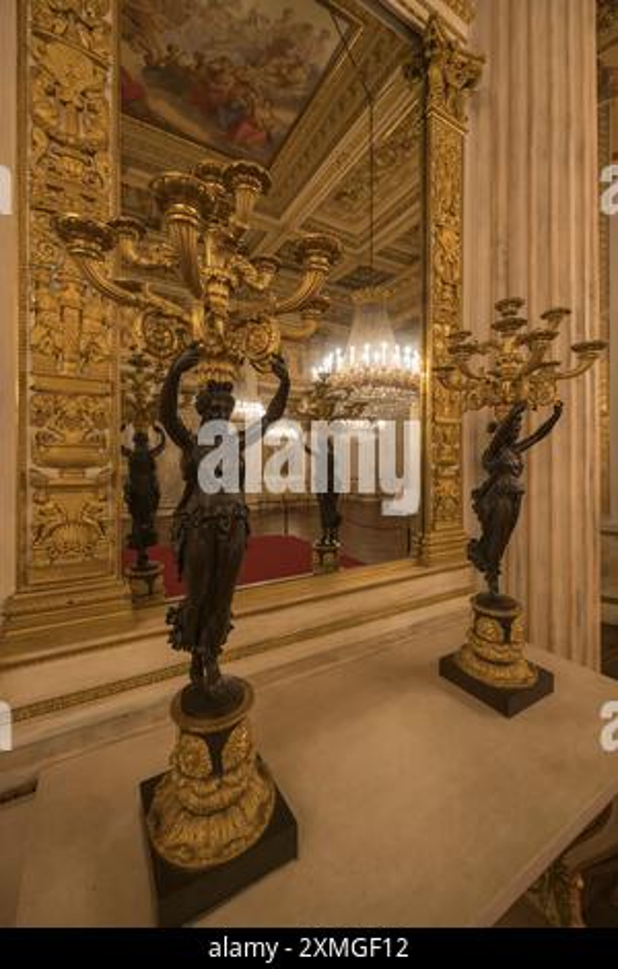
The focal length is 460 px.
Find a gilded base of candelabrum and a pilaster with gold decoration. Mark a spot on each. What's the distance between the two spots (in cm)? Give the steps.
Gilded base of candelabrum: at (211, 792), depth ≈ 53.9 cm
Pilaster with gold decoration: at (443, 281), depth ≈ 128.3 cm
Offset across the image ≈ 105.3 cm
Depth offset = 128.3 - 53.9 = 74.4 cm
Distance = sqrt(offset across the image^2 + depth offset^2) = sqrt(105.3^2 + 74.4^2) = 128.9 cm
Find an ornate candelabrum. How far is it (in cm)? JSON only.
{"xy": [213, 526], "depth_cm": 51.1}
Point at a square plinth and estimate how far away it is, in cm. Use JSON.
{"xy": [221, 877], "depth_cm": 50.4}
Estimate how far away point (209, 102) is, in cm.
107.1
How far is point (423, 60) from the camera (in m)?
1.26
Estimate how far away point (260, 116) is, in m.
1.18
